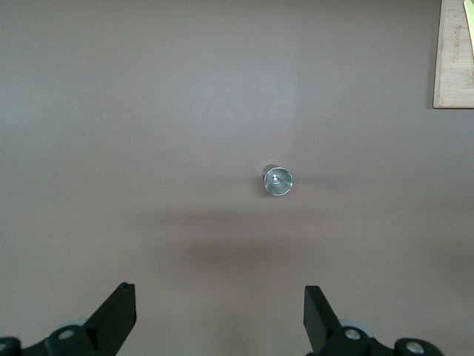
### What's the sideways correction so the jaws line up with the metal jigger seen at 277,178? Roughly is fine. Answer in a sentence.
I need to move sideways to line up with the metal jigger seen at 277,178, and the move is 8 centimeters right.

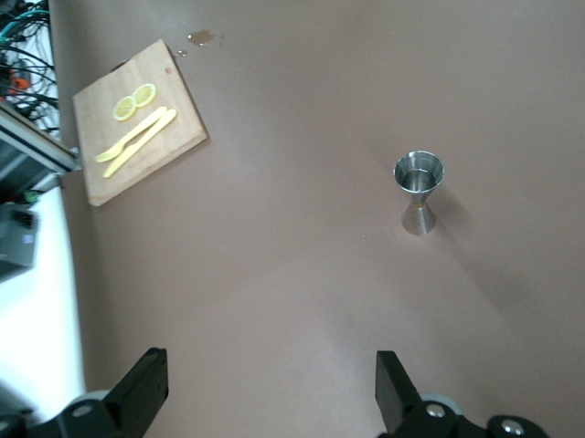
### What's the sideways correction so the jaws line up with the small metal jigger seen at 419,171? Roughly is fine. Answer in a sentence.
I need to move sideways to line up with the small metal jigger seen at 419,171, and the move is 14 centimeters right.

